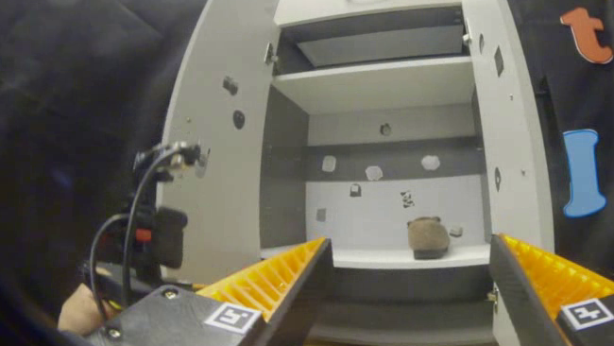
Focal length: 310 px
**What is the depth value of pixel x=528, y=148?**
24.7 centimetres

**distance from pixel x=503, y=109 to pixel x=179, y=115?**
47.5 centimetres

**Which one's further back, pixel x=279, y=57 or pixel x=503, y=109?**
Pixel x=279, y=57

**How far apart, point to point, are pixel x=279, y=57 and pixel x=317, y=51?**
18.6 centimetres

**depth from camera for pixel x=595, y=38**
59.4 centimetres

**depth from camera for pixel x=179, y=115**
43.9 centimetres

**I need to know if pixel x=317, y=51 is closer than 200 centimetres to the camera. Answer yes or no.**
Yes

